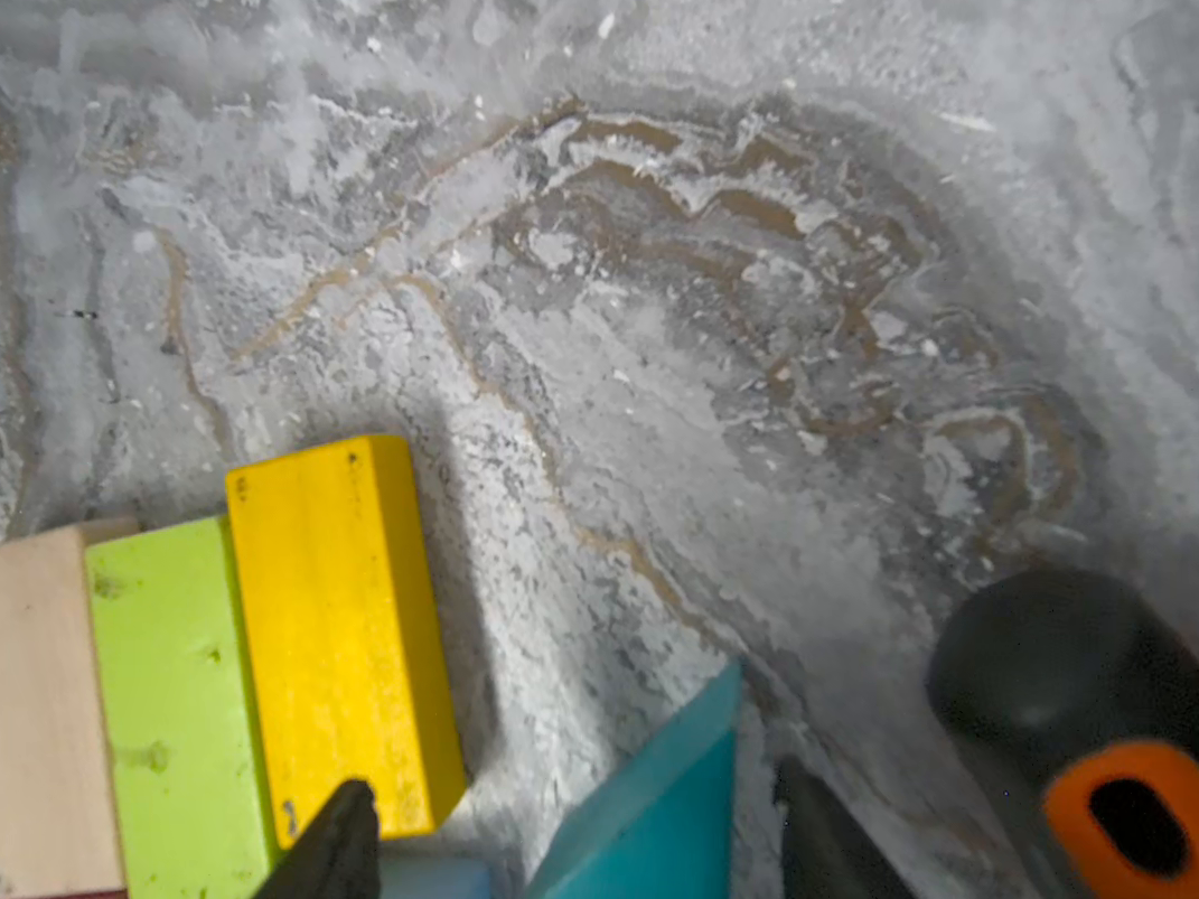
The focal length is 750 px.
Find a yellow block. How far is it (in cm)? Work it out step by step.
Pixel: (321, 506)
Edge pixels: (251, 658), (437, 628)
Size in pixels = sqrt((437 - 251)^2 + (658 - 628)^2) = 188 px
Actual size ≈ 3.1 cm
Distance = focal length * actual size / size in pixels = 750 * 3.1 / 188 = 12.4 cm
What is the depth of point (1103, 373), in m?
0.109
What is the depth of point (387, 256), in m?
0.135
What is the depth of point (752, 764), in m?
0.117
